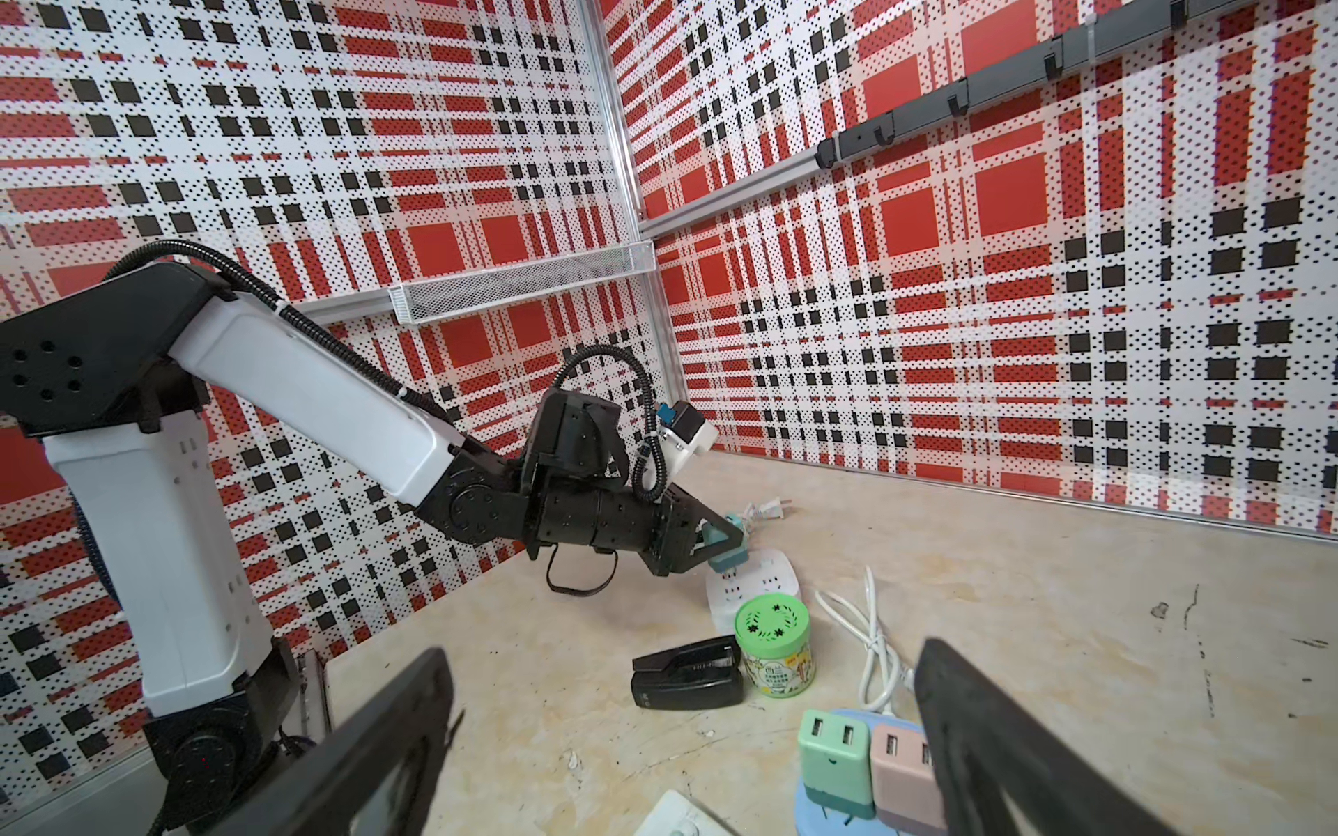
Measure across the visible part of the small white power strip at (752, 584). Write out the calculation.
Physical size ≈ 10.1 cm
Opposite edges: (710, 608), (790, 563)
Size in pixels = √((790 − 710)² + (608 − 563)²) = 92 px
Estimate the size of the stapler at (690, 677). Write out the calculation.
Physical size ≈ 9.8 cm
Opposite edges: (631, 689), (738, 668)
Size in pixels = √((738 − 631)² + (689 − 668)²) = 109 px
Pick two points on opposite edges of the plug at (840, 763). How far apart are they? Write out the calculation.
Physical size ≈ 4.1 cm
Opposite edges: (801, 766), (869, 762)
Size in pixels = √((869 − 801)² + (766 − 762)²) = 68 px
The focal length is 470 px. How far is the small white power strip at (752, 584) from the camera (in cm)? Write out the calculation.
Depth = focal length × physical size / size in pixels = 470 × 10.1 / 92 = 51.6 cm
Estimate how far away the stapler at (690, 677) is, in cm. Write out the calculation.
Depth = focal length × physical size / size in pixels = 470 × 9.8 / 109 = 42.3 cm
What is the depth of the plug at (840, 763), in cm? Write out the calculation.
Depth = focal length × physical size / size in pixels = 470 × 4.1 / 68 = 28.3 cm
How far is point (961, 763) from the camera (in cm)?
8.2
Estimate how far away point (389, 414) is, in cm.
35.4
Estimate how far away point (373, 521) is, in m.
0.70
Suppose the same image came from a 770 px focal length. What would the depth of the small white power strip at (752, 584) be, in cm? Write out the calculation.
Depth = focal length × physical size / size in pixels = 770 × 10.1 / 92 = 84.5 cm
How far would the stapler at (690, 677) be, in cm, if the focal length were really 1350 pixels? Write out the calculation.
Depth = focal length × physical size / size in pixels = 1350 × 9.8 / 109 = 121.4 cm
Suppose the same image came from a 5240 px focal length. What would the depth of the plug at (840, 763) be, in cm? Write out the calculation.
Depth = focal length × physical size / size in pixels = 5240 × 4.1 / 68 = 315.9 cm
